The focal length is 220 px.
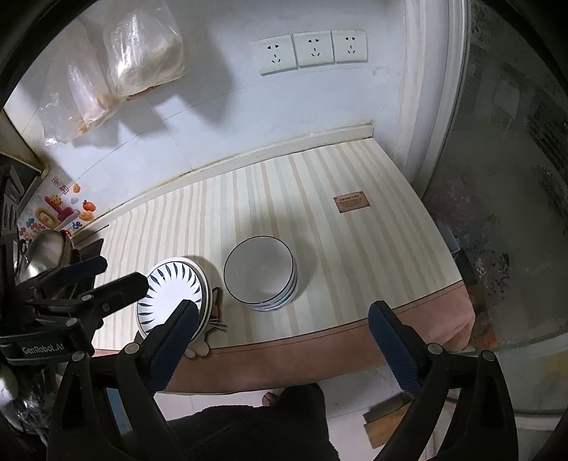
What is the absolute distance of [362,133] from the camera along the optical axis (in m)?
0.556

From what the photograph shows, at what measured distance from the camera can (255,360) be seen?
345mm

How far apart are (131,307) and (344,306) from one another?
1.658ft

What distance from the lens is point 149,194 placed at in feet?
1.958

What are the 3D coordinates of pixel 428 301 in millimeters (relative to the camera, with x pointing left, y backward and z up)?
(-272, -328, -113)

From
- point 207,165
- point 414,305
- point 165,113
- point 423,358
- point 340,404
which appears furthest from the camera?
point 340,404

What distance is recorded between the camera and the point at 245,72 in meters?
0.370

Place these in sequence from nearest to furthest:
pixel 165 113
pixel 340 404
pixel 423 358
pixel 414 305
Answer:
pixel 423 358 < pixel 414 305 < pixel 165 113 < pixel 340 404

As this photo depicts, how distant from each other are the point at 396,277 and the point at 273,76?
1.641 ft

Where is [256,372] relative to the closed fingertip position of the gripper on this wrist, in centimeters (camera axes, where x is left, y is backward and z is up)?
(4.7, -20.4, -19.5)

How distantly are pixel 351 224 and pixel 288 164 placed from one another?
0.252 m

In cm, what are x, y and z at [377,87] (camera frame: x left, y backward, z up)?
(-25.4, -43.2, 40.9)

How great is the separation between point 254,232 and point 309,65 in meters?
0.414

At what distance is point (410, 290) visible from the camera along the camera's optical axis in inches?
13.69

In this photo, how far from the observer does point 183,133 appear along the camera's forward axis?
0.468 meters

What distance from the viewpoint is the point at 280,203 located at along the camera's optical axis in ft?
1.661

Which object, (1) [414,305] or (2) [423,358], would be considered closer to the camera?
(2) [423,358]

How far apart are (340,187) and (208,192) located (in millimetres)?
353

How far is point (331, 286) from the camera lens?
15.27 inches

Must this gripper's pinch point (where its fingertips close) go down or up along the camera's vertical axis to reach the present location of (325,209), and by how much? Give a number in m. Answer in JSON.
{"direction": "up", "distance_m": 0.107}

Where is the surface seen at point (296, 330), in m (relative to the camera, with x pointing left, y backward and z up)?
(-0.024, -0.360, -0.157)

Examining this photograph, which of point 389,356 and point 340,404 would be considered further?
point 340,404

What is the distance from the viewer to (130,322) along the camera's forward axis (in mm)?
423

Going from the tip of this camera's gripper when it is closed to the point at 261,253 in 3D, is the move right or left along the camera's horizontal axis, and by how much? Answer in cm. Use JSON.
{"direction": "left", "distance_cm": 3.5}

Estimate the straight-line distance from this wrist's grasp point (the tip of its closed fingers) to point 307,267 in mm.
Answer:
291

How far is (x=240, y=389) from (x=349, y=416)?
2.846ft

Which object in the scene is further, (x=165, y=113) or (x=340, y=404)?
(x=340, y=404)
